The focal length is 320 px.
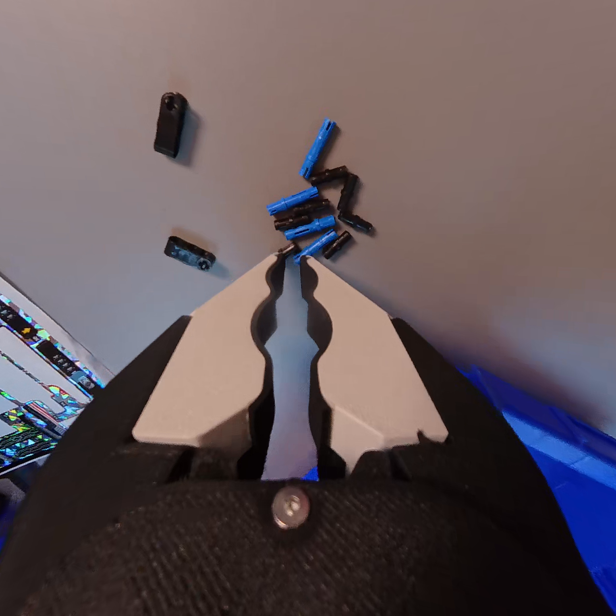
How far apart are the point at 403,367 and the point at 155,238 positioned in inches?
5.02

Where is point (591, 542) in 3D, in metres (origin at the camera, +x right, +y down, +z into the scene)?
(0.204, 0.168, 0.254)

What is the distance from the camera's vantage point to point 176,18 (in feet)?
0.341

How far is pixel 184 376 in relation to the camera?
7.7 cm

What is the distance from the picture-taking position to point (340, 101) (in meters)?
0.122

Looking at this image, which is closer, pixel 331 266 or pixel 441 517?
pixel 441 517

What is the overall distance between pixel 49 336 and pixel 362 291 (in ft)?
0.575

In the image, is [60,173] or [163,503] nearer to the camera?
[163,503]

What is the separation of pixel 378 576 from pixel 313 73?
0.144 m

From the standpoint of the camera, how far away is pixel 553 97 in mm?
126

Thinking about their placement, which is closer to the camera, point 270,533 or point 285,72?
point 270,533

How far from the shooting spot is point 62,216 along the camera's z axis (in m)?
0.140

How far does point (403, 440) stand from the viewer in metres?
0.067

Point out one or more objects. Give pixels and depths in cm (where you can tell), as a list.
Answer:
- blue pin (314, 244): 15.0 cm
- small black pin (286, 249)

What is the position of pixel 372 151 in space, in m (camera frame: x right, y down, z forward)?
(0.027, -0.067, 0.133)

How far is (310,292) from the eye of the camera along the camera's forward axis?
0.126 m

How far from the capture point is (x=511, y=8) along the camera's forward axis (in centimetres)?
10.9

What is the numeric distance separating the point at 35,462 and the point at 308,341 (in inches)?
9.06
